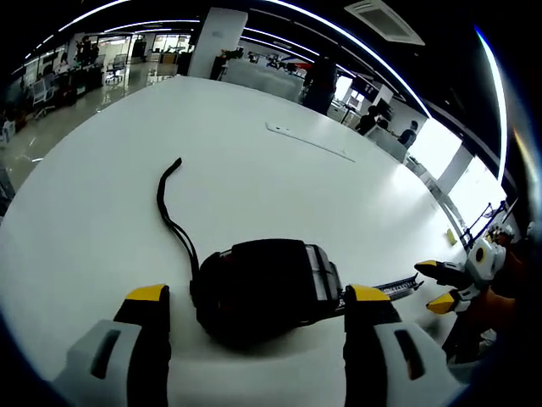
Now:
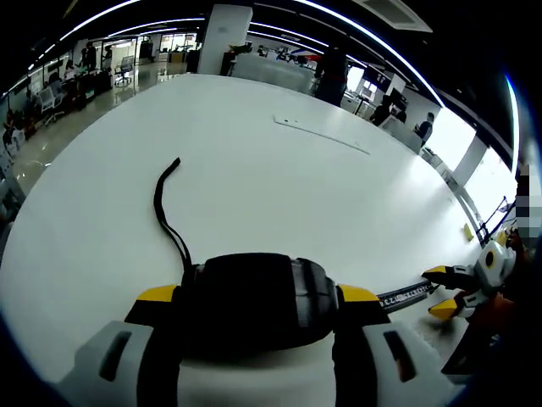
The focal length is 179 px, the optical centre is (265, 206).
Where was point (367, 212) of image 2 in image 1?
[356, 215]
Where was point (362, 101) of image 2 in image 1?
[348, 110]
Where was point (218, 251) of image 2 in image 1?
[222, 248]
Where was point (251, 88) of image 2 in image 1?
[243, 94]
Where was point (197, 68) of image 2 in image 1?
[188, 70]
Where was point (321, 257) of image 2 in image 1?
hidden
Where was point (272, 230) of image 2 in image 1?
[271, 229]
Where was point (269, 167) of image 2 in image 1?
[265, 171]
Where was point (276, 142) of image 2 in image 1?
[270, 148]
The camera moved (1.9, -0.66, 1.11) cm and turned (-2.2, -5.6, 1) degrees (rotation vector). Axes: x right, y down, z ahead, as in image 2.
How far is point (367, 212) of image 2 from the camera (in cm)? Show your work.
Same point in image 1: (356, 215)
Lens distortion: too large to triangulate
Estimated depth: about 25.1 cm
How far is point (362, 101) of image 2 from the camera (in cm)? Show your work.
Same point in image 1: (348, 110)
Lens distortion: too large to triangulate
Estimated depth: about 262.5 cm
